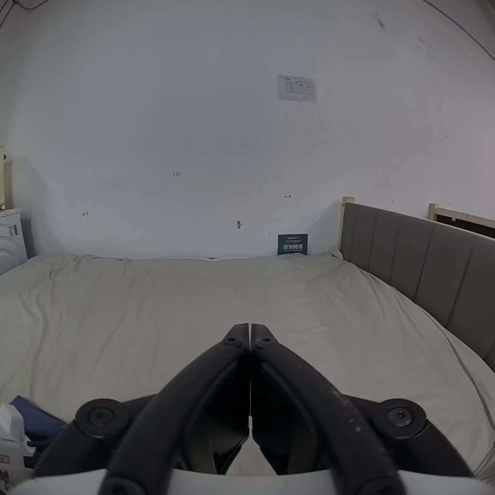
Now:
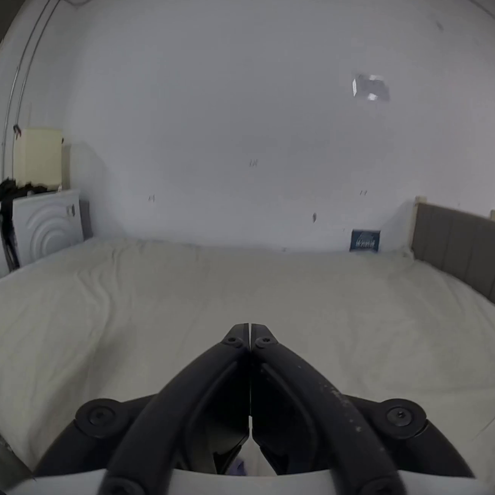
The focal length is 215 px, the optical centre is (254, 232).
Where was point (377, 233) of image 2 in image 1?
[304, 236]
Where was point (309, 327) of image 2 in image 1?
[213, 338]
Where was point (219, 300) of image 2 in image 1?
[136, 314]
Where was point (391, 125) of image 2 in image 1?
[317, 128]
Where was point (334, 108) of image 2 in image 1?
[257, 115]
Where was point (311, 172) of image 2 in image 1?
[234, 180]
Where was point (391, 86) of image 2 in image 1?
[321, 86]
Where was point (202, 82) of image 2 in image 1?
[129, 95]
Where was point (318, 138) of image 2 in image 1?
[240, 146]
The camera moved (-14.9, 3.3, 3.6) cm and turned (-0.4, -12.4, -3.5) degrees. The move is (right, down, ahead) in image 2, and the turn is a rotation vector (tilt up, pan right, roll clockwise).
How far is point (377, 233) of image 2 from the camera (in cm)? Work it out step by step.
In image 1: (304, 236)
Lens distortion: too large to triangulate
Depth ≈ 110.4 cm
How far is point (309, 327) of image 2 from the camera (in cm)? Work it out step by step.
In image 1: (213, 338)
Lens distortion: too large to triangulate
Depth ≈ 49.5 cm
